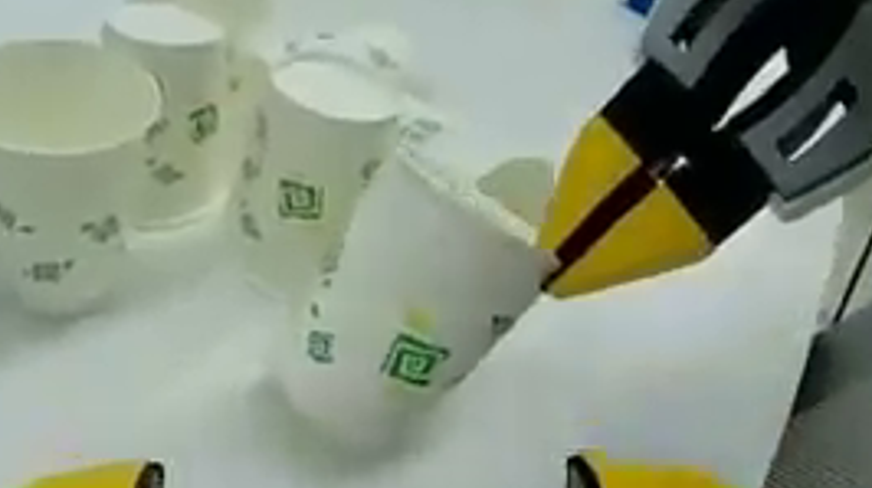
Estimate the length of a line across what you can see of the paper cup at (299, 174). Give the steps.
True size ≈ 9.1 cm
Opposite edges: (251, 271), (352, 69)
Apparent size = sqrt((352 - 251)^2 + (271 - 69)^2) = 226 px
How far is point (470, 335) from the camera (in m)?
0.19
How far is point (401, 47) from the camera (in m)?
0.37
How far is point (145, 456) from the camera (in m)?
0.20
